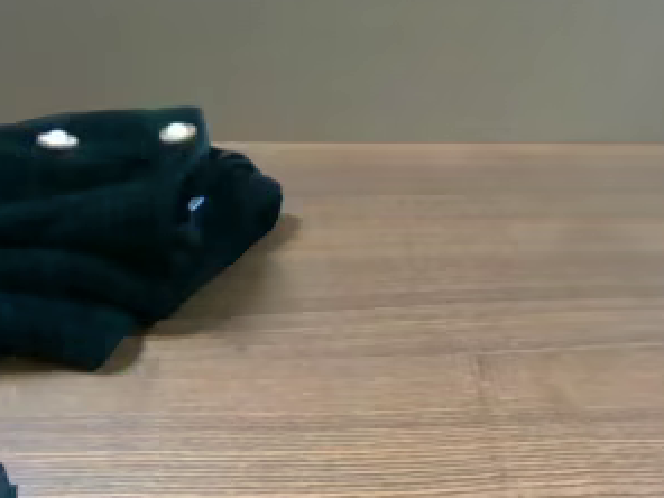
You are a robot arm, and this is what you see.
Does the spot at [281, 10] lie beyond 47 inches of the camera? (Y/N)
N
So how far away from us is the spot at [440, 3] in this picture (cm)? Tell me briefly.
The z-distance from the camera to the spot at [440, 3] is 56.0 centimetres.
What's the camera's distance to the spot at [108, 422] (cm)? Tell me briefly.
Along the camera's viewing axis, the spot at [108, 422] is 34.0 centimetres out.
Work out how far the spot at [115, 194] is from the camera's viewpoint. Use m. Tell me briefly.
In this image, the depth of the spot at [115, 194] is roughly 0.396 metres.
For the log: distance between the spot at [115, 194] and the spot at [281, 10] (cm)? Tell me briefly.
The distance of the spot at [115, 194] from the spot at [281, 10] is about 24.1 centimetres.
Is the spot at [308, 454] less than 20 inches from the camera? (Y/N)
Y
